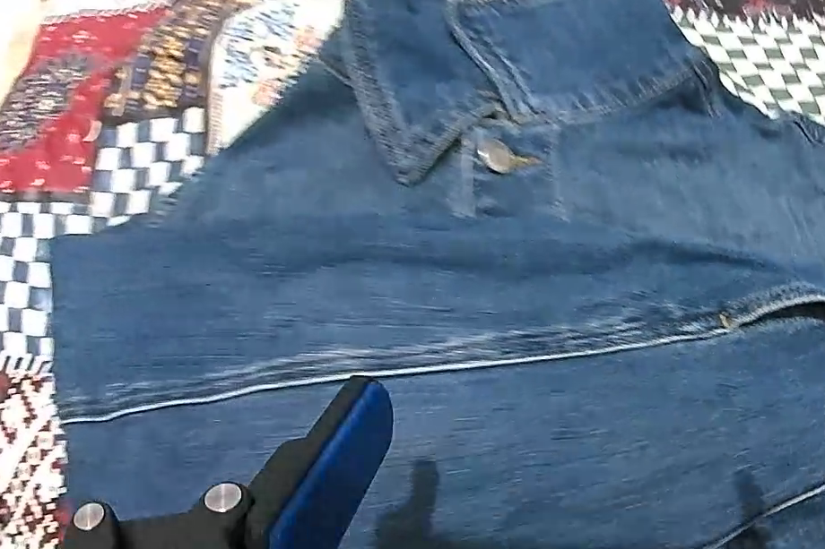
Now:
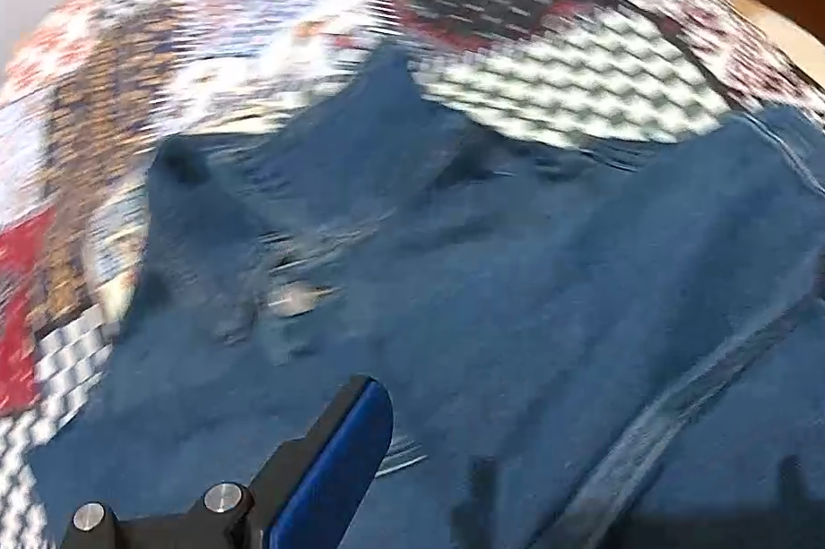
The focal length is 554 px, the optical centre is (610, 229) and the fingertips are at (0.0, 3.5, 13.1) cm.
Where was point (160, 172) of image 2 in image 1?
out of view
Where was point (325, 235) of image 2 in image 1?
[539, 107]
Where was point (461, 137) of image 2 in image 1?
[693, 68]
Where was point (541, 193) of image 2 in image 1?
[751, 142]
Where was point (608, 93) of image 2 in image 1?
[800, 84]
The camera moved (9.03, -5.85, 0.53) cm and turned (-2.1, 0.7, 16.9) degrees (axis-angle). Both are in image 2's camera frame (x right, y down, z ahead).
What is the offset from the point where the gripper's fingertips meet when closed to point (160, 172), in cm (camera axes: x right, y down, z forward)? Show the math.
Match in image 1: out of view, so can't triangulate
Depth ≈ 21.4 cm
Right of the camera ≈ -23.3 cm
Down from the camera ≈ -2.9 cm
From the fingertips = (right, down, depth) − fingertips = (-23.3, -2.9, 21.4) − (0.0, 3.5, 13.1) = (-23.3, -6.4, 8.3) cm
Is that point where the fingertips would close? no
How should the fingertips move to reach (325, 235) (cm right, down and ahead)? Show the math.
Match in image 1: (539, 107)
Lens distortion: too large to triangulate
Depth ≈ 25.4 cm
Right of the camera ≈ -14.5 cm
Down from the camera ≈ 0.3 cm
From the fingertips = (right, down, depth) − fingertips = (-14.5, 0.3, 25.4) − (0.0, 3.5, 13.1) = (-14.5, -3.2, 12.3) cm
Is that point where the fingertips would close? no
